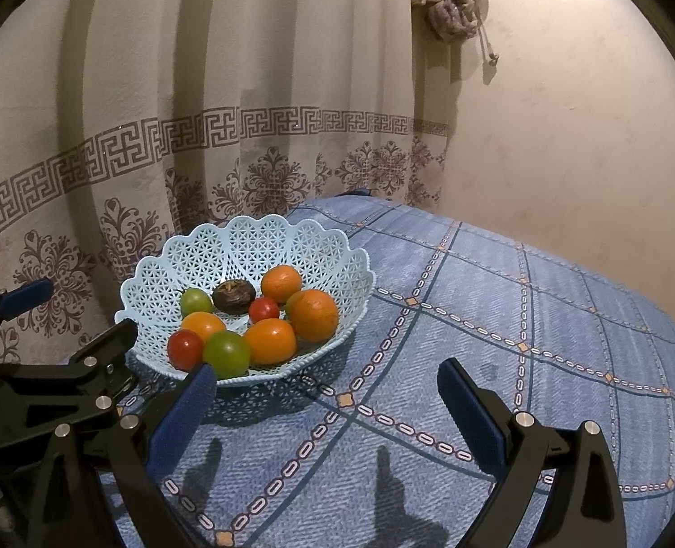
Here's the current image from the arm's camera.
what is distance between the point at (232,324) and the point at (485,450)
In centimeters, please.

22.4

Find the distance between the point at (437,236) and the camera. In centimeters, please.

40.2

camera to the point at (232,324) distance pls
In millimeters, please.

236

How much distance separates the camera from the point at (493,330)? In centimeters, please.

24.2

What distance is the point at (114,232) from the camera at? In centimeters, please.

21.6

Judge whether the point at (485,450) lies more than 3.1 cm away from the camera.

Yep.

